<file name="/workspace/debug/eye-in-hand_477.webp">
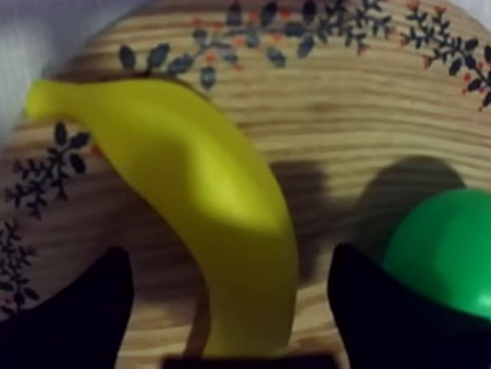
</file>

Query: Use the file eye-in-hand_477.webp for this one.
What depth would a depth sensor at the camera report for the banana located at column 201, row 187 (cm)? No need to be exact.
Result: 10 cm
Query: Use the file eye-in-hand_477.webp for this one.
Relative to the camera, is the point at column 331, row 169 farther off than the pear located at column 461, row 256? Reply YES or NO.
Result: YES
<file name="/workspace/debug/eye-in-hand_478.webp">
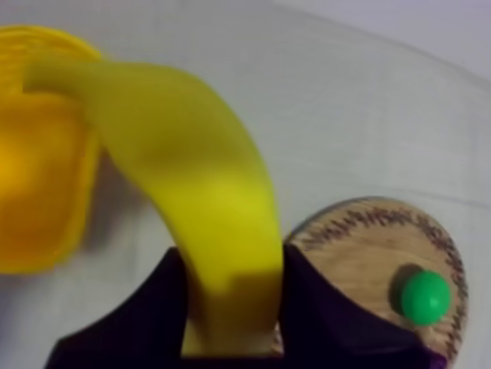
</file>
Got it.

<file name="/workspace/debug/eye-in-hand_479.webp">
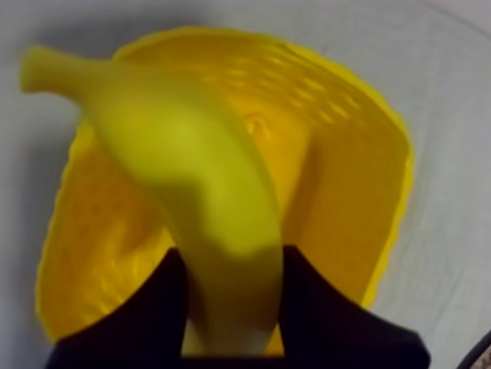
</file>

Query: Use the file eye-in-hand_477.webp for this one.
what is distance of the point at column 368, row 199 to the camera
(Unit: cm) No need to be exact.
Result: 16 cm
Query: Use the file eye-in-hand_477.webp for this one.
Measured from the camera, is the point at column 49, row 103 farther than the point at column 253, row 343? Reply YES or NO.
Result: NO
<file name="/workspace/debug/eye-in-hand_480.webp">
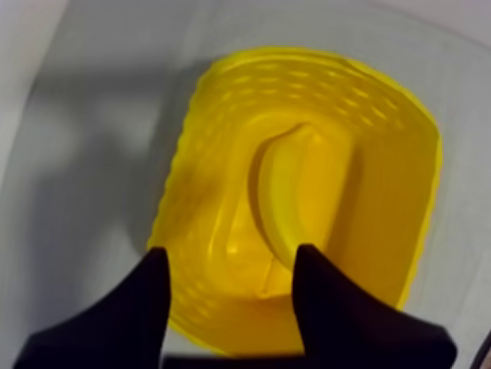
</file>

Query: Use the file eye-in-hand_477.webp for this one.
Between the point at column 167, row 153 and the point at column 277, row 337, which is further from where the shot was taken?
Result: The point at column 277, row 337
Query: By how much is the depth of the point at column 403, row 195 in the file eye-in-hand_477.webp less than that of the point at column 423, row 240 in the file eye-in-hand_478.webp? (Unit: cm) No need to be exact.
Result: 31 cm
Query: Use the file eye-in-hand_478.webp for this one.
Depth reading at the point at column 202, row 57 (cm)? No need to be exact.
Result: 45 cm
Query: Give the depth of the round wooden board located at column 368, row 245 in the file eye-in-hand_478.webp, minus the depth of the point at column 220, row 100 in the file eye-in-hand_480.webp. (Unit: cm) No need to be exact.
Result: 17 cm
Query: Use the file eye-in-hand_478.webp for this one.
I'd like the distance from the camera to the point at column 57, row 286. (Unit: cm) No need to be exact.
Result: 39 cm
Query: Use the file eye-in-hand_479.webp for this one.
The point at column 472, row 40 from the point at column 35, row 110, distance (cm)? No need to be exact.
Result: 43 cm
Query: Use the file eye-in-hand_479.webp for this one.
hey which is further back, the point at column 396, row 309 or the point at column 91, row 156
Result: The point at column 396, row 309
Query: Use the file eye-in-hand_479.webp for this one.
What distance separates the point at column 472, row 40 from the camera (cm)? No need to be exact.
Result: 31 cm
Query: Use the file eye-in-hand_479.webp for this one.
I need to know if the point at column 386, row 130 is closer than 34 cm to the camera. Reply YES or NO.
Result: YES
